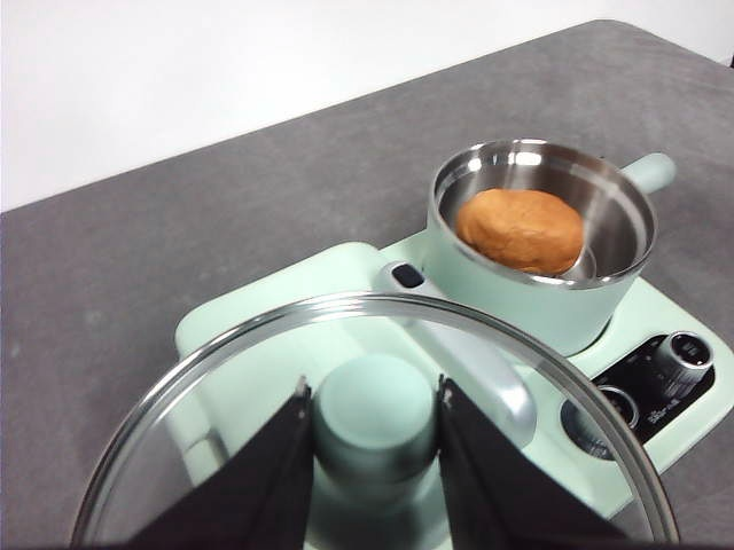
Operator: Longest visible extent of the knob located at <684, 355> in inches?
Robot: Along its longest axis, the knob located at <684, 355> measures 1.9 in.
Operator: Can you tell how far the knob located at <684, 355> is from the camera in inches?
Robot: The distance from the camera to the knob located at <684, 355> is 14.5 in.
